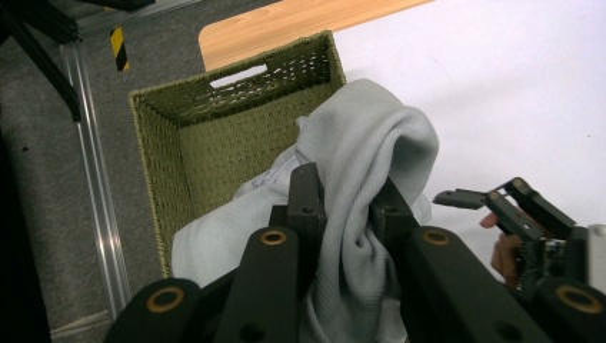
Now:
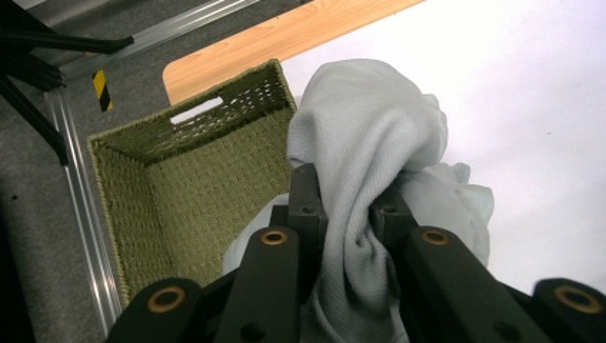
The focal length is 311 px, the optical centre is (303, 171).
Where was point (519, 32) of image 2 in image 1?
[572, 29]
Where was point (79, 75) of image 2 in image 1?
[96, 30]
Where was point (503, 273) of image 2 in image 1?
hidden
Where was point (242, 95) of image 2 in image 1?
[286, 65]
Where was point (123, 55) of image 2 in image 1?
[143, 14]
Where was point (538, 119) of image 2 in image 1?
[579, 120]
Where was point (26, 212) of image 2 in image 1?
[36, 164]
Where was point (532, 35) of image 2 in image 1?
[586, 33]
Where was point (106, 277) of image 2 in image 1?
[112, 236]
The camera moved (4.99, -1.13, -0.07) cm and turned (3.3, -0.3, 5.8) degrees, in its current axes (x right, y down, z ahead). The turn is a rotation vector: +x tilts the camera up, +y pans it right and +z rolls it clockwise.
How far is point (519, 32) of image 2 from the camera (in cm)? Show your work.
Same point in image 1: (572, 29)
Lens distortion: small
Without the rotation = (572, 29) rotated by (-3.3, 0.3, -5.8) degrees = (553, 24)
Shift in x = 553 − 519 = 34 px
Pixels from centre = 553 − 303 = 250 px
Depth = (focal length × move right − pixels from centre × move ahead) ÷ shift = (311 × 4.99 − 250 × (-0.07)) ÷ 34 = (1551.89 − (-17.5)) ÷ 34 = 1569.39 ÷ 34 = 46.2 cm
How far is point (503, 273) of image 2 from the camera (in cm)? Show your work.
Same point in image 1: hidden, so can't triangulate
Depth by eye ≈ 41.1 cm
